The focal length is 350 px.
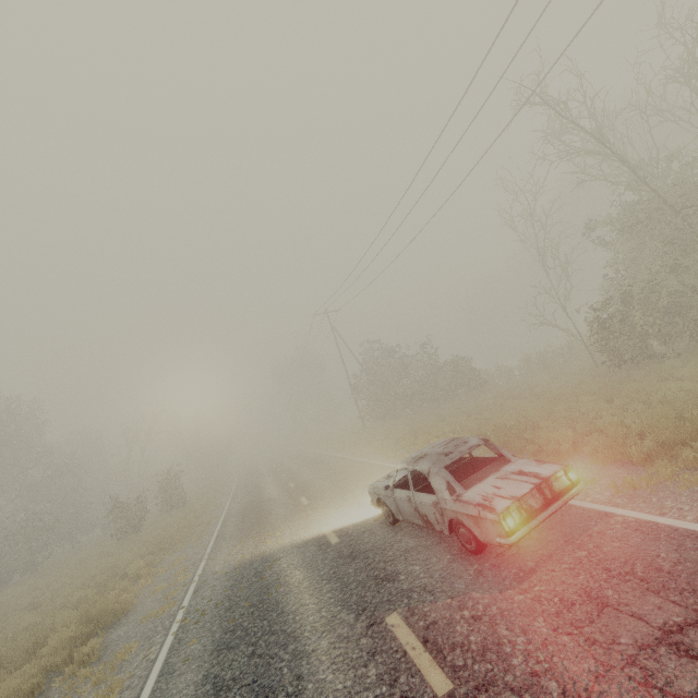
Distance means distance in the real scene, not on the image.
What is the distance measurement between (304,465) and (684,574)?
21927 millimetres

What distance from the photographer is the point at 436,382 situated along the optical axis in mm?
27609

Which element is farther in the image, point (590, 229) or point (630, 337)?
point (590, 229)

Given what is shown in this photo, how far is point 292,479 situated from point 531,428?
43.4ft

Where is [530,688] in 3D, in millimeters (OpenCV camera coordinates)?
(1565, 2928, 3008)

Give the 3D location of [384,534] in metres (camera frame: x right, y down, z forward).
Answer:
(0.75, 3.91, 7.35)

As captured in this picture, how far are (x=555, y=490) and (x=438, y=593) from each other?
85.5 inches

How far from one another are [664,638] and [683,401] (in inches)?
253

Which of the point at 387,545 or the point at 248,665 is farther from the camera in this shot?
the point at 387,545

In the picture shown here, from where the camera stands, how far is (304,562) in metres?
7.58

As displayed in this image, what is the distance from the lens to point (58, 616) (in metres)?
10.4

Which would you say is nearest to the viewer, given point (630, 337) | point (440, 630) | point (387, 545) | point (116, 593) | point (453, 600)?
point (440, 630)

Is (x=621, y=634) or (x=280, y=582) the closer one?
(x=621, y=634)

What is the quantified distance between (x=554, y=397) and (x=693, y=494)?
9.55 m

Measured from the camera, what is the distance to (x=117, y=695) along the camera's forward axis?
582 centimetres

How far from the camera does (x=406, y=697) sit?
3391 millimetres

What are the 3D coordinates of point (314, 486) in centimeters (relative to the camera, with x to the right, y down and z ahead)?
(-149, 599, 1514)

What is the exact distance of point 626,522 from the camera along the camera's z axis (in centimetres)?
484

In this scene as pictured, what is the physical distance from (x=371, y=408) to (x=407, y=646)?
2778 cm

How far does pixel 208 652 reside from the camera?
5.68m

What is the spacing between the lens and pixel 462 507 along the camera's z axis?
515cm

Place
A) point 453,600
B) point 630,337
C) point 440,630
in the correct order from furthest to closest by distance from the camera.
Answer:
1. point 630,337
2. point 453,600
3. point 440,630

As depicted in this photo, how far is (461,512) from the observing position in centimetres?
518
